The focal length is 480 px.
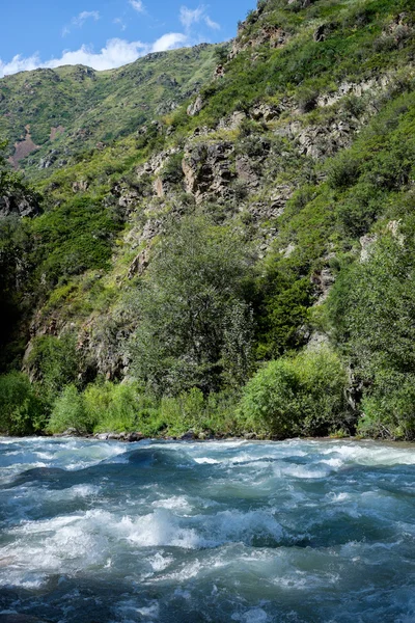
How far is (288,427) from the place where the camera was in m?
22.1

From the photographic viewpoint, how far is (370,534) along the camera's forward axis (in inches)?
327

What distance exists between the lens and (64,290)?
51.3 metres

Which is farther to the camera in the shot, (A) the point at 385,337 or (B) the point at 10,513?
(A) the point at 385,337

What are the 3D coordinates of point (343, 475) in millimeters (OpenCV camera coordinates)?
(3654, 4376, 12922)

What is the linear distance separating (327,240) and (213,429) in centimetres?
1747

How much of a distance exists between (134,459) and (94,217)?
4888 centimetres

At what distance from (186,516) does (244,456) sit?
7.56 metres

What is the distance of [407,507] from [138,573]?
5633 mm

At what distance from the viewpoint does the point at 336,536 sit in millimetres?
8320

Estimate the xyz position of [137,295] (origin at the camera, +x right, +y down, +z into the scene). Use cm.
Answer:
(-480, -110, 3309)

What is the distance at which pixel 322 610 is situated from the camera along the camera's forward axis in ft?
19.0

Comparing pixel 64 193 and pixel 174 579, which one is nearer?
pixel 174 579

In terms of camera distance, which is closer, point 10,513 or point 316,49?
point 10,513

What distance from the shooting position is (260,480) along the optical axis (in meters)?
12.9

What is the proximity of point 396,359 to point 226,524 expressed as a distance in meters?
11.0

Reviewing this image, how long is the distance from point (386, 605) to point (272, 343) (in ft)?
84.5

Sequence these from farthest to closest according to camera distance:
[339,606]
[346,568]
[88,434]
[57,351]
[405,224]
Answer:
[57,351] → [88,434] → [405,224] → [346,568] → [339,606]

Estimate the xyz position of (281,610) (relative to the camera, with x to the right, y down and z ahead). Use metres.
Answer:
(0.89, 3.60, 5.82)

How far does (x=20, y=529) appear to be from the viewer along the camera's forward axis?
30.1 feet

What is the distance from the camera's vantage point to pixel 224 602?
6.08 meters

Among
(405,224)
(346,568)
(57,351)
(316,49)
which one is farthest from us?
(316,49)

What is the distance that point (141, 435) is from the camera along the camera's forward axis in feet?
87.1
